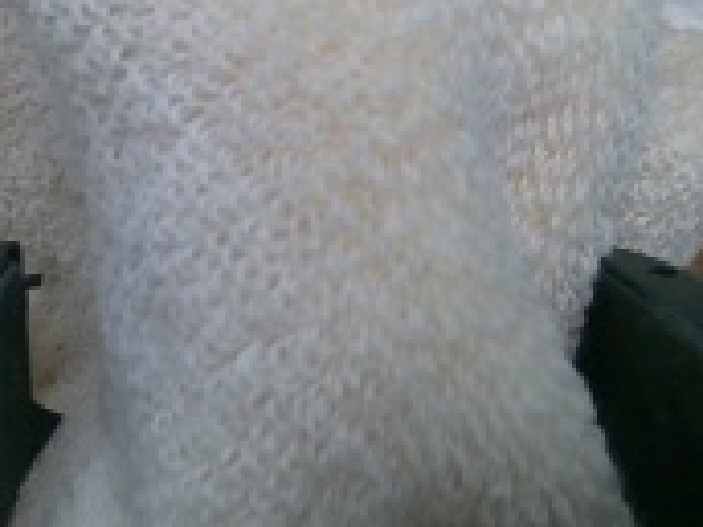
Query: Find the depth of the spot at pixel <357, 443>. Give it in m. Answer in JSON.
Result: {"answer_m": 0.076}
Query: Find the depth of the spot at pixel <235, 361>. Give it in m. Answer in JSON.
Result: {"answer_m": 0.076}
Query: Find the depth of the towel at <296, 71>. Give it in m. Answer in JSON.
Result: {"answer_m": 0.079}
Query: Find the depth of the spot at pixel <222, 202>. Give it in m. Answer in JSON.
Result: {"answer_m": 0.077}
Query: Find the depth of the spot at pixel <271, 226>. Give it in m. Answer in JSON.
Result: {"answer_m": 0.077}
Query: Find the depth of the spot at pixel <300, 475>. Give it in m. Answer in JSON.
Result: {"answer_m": 0.075}
